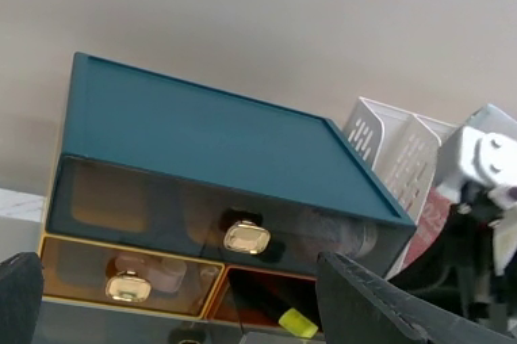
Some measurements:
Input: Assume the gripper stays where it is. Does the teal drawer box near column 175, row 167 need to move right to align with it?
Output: yes
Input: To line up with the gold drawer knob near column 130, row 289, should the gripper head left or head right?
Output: left
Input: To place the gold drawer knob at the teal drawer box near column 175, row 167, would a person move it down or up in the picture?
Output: up
